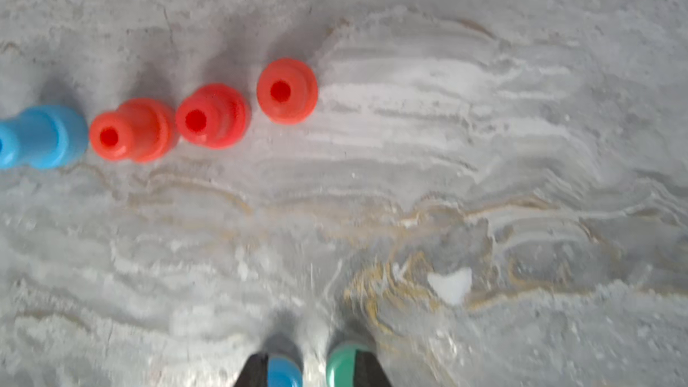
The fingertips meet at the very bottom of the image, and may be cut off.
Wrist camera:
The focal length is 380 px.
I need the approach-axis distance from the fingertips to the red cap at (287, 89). About 0.074 m.
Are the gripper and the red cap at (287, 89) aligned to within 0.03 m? No.
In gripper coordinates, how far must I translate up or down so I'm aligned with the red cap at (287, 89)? Up: 0.047 m.
